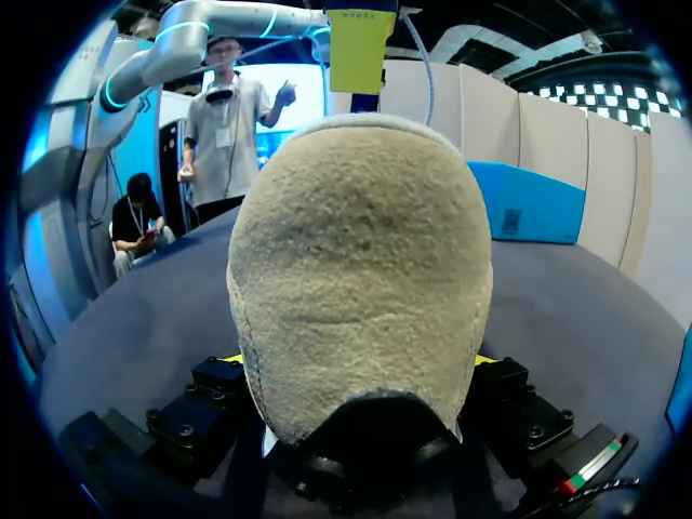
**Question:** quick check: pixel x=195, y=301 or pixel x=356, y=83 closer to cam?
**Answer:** pixel x=356, y=83

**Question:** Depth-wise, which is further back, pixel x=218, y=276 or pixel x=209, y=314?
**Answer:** pixel x=218, y=276

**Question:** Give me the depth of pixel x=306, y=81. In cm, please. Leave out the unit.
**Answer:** 143.1

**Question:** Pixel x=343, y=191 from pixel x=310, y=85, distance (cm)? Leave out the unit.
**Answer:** 211.1

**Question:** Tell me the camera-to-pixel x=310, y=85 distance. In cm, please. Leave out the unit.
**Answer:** 145.7

